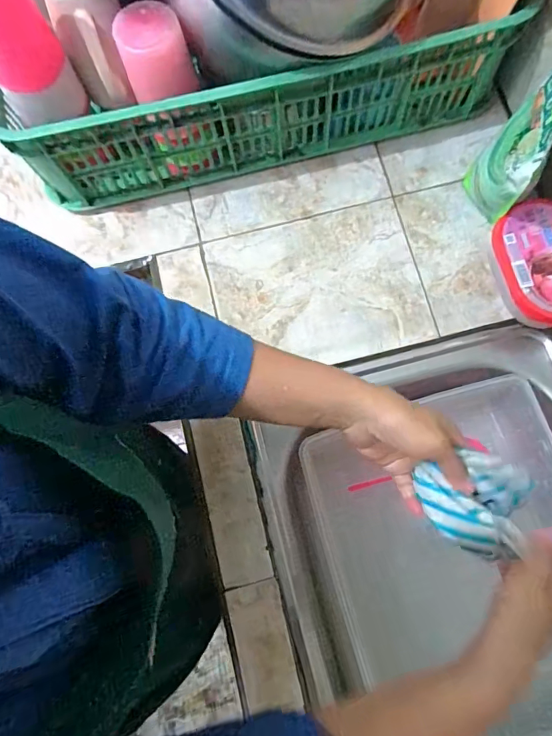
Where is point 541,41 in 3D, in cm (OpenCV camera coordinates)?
(29.6, -36.2, 50.8)

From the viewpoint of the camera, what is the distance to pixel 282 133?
21.95 inches

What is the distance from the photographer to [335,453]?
60.5 cm

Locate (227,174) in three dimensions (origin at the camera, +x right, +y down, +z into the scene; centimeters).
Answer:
(-5.9, -24.5, 60.0)

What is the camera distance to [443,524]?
381 millimetres

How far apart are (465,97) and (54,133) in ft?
1.551

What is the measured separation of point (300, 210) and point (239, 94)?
0.150m

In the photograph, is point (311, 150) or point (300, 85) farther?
point (311, 150)

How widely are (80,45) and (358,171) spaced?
33.1cm

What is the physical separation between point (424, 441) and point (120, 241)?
0.445m

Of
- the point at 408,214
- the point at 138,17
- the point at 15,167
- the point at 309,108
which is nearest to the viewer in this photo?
the point at 138,17

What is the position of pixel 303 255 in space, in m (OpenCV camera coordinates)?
(0.036, -0.139, 0.575)

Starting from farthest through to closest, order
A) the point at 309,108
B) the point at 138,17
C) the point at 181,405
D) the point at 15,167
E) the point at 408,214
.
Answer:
the point at 15,167 > the point at 408,214 > the point at 309,108 > the point at 138,17 > the point at 181,405

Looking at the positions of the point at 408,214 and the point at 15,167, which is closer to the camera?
the point at 408,214

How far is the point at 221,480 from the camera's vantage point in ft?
1.715

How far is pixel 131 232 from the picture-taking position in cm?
60.2

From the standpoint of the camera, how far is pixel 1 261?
0.272 meters

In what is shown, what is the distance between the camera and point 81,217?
0.602 metres

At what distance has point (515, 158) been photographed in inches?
18.81

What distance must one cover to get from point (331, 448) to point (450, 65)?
46.7cm

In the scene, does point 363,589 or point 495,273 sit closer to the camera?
point 495,273

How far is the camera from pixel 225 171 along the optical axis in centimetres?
59.7

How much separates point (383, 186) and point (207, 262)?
0.243m
